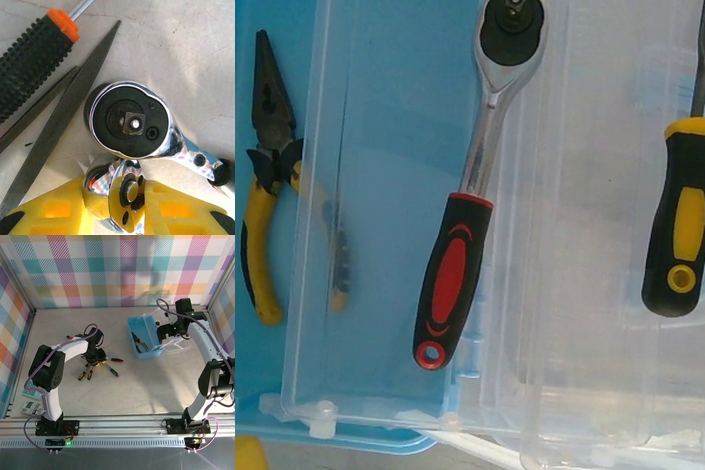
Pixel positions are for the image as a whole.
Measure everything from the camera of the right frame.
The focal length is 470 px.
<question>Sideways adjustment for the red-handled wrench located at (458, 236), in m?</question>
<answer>0.013 m left.</answer>
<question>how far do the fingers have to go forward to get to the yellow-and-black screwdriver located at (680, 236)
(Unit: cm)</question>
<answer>6.5 cm.</answer>
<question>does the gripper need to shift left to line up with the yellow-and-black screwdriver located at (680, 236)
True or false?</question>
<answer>False.</answer>
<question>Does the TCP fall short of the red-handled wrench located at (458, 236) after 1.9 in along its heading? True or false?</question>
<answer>True.</answer>
